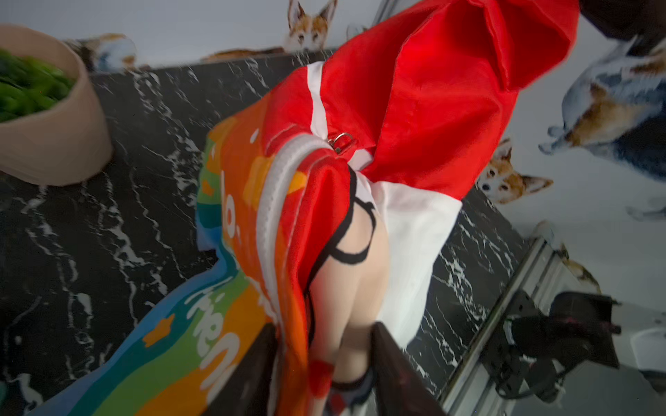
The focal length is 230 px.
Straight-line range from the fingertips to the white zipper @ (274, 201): 0.06 m.
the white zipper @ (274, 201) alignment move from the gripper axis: 0.02 m left, 0.05 m up.
